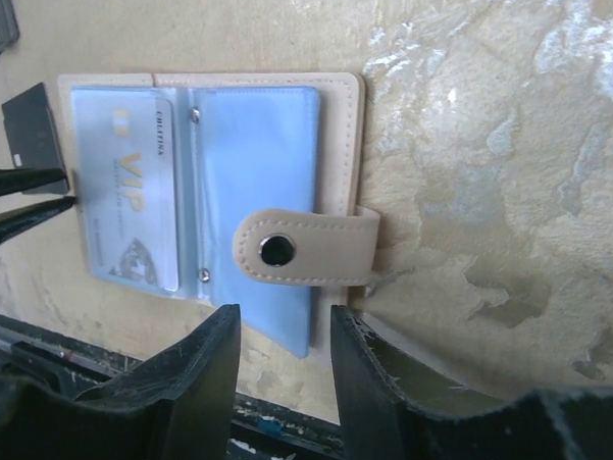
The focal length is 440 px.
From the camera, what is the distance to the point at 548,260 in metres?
0.115

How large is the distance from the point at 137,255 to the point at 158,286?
19mm

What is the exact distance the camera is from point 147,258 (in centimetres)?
20.3

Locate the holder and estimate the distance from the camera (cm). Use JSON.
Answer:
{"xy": [343, 145], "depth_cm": 14.2}

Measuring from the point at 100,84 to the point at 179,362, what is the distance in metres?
0.191

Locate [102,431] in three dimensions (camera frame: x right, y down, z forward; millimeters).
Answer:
(-20, 20, 42)

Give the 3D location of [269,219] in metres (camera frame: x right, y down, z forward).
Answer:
(-0.011, -0.003, 0.130)

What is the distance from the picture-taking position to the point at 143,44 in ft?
0.655

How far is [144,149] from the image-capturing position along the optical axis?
186 mm

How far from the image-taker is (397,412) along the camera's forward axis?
0.060 metres

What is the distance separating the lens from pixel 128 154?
19.3 cm

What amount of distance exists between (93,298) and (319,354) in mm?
200

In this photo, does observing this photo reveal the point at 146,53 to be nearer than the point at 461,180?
No

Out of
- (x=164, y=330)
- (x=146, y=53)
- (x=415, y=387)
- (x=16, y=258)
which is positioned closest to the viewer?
(x=415, y=387)

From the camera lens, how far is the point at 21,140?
0.312 meters

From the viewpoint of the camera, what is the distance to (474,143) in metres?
0.120

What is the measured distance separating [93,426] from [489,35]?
0.118 metres

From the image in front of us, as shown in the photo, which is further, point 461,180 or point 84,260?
point 84,260
